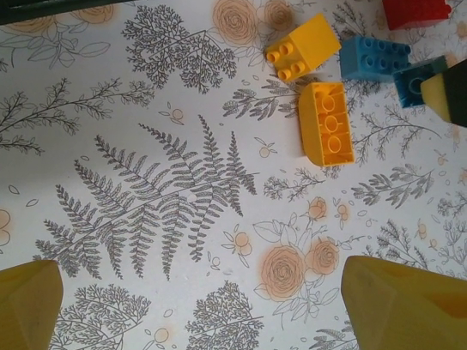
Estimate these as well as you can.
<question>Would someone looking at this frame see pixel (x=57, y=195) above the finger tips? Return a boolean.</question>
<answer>true</answer>
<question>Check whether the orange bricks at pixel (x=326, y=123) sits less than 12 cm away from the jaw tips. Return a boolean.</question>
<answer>false</answer>
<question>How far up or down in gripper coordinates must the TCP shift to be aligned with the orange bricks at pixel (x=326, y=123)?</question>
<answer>down: 2.3 cm</answer>
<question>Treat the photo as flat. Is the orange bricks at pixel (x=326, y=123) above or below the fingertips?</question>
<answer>above</answer>
